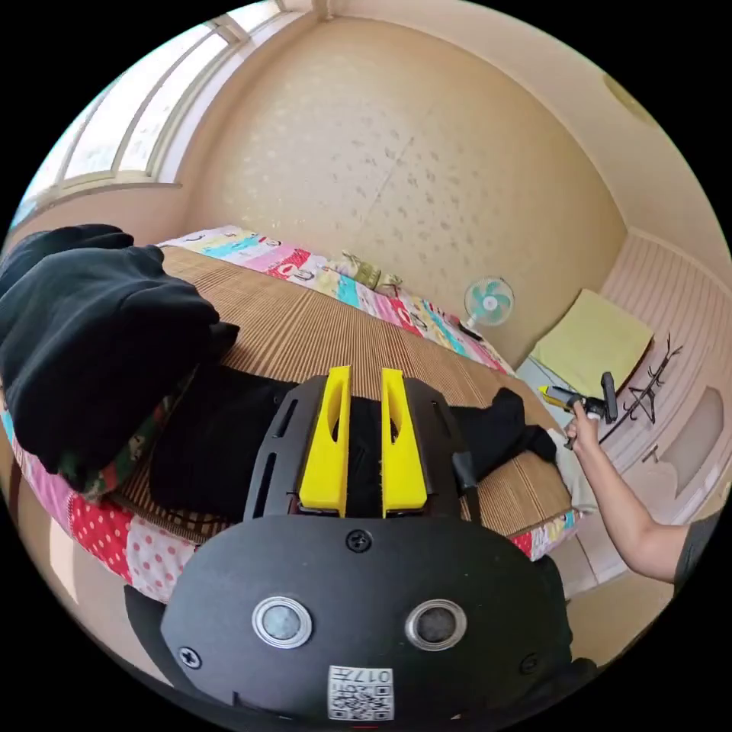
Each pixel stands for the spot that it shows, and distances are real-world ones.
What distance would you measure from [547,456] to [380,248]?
1779 mm

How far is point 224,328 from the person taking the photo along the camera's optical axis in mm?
377

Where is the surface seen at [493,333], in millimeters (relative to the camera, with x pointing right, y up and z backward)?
(1376, 427, -2096)

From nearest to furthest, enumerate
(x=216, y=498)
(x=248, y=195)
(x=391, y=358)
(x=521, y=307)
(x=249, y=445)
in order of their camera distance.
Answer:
(x=216, y=498)
(x=249, y=445)
(x=391, y=358)
(x=248, y=195)
(x=521, y=307)

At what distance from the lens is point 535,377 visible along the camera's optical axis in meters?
2.09

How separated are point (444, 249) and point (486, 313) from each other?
65.5 centimetres

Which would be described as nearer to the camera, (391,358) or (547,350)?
(391,358)

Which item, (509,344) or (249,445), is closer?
(249,445)

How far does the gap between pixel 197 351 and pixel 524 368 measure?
9.792 feet

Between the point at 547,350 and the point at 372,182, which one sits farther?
the point at 547,350

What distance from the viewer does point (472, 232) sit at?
1.52 meters

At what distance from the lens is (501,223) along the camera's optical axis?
1.44m

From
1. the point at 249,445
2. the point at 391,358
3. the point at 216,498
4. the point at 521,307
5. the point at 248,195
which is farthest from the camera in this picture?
the point at 521,307

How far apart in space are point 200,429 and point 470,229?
7.059 ft

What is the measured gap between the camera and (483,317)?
1.65 m

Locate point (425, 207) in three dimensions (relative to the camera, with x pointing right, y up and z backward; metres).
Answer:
(0.474, 1.345, -1.415)

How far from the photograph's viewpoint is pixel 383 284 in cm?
154.0

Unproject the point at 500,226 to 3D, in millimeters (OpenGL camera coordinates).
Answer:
(1203, 1327, -1455)

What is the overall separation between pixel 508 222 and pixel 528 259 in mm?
444

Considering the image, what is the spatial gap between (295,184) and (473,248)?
5.270ft

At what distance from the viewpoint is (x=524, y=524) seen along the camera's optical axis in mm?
383

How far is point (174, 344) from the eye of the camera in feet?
0.70

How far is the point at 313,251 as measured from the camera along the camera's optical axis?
5.197ft
